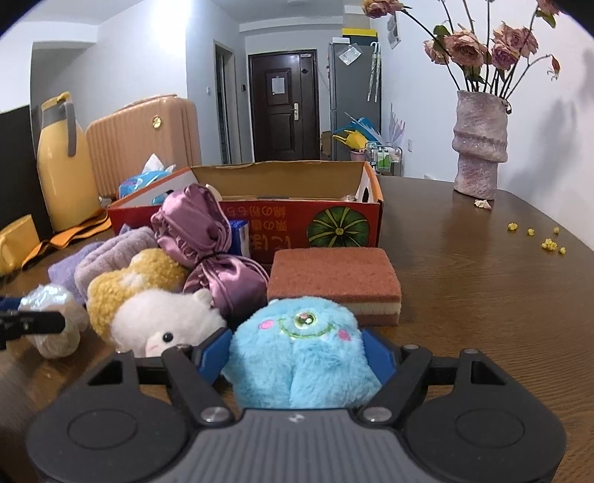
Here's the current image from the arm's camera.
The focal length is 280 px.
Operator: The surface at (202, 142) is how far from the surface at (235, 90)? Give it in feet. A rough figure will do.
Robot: 5 ft
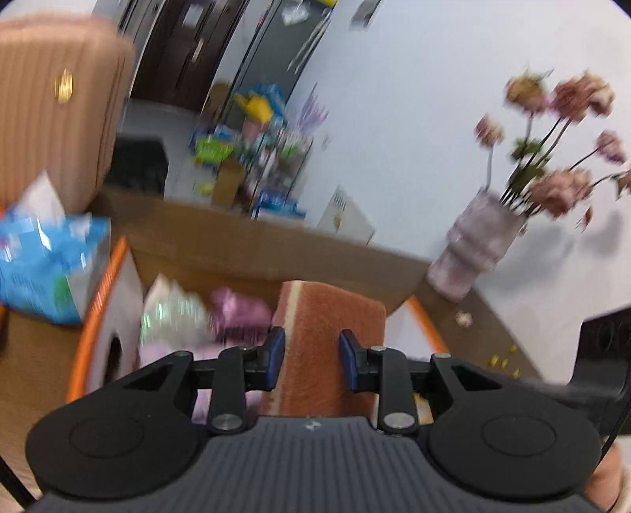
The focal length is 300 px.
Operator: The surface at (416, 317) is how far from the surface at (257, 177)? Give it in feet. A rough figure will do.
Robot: 6 ft
